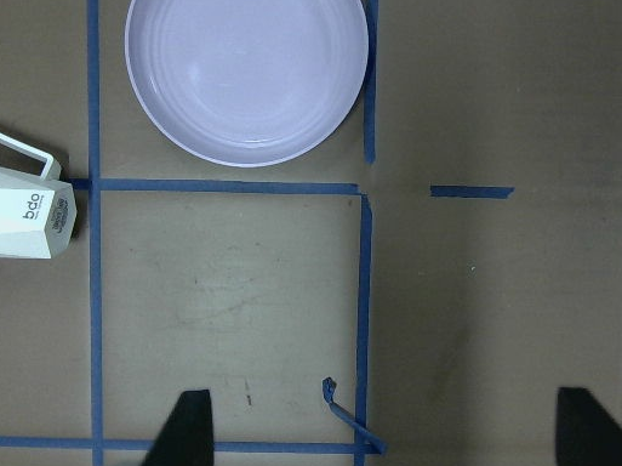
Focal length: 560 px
Aligning with the plate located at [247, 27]. Lateral correction? Vertical correction in cm? 9 cm to the left and 16 cm up, then it's aligned.
would 80 cm of forward travel leave the gripper short of the plate No
